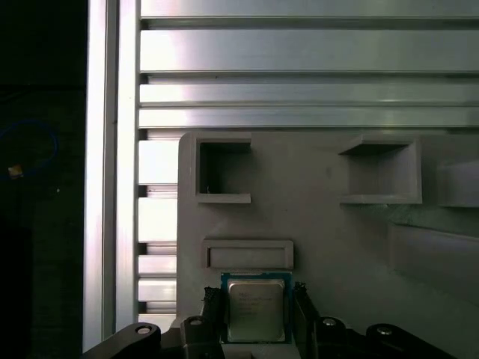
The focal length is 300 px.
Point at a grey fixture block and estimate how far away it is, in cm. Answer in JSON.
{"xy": [383, 161], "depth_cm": 19.1}
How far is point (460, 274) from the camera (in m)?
0.136
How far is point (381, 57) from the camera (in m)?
0.211
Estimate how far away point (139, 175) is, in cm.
20.6
